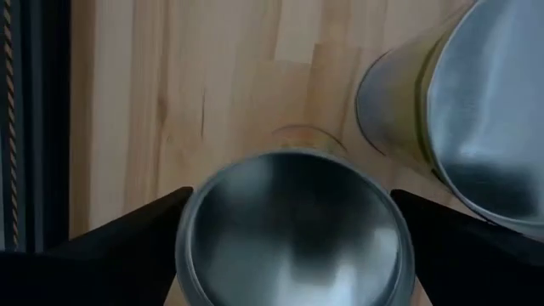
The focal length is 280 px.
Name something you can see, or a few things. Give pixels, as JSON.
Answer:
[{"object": "silver-lidded can", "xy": [293, 242]}]

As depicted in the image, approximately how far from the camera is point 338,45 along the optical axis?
0.153 m

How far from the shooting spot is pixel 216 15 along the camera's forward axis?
0.158m

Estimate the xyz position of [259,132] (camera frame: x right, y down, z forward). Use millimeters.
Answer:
(-9, -14, 167)

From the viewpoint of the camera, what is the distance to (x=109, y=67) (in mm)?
171

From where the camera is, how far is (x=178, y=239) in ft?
0.283

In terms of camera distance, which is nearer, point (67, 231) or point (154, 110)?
point (154, 110)

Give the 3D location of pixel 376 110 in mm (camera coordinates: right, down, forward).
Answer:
(43, -19, 115)

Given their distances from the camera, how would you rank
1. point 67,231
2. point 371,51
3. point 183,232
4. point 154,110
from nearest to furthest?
point 183,232 → point 371,51 → point 154,110 → point 67,231

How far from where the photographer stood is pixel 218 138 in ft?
0.559

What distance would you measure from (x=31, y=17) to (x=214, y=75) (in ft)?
0.349

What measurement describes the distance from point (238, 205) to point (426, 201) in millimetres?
64

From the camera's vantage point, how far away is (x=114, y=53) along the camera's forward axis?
169 millimetres

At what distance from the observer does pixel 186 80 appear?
0.546 feet

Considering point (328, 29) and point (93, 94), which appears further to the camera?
point (93, 94)

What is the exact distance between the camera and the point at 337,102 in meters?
0.158

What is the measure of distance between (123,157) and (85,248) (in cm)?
13.6

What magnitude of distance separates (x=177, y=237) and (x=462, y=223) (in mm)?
84
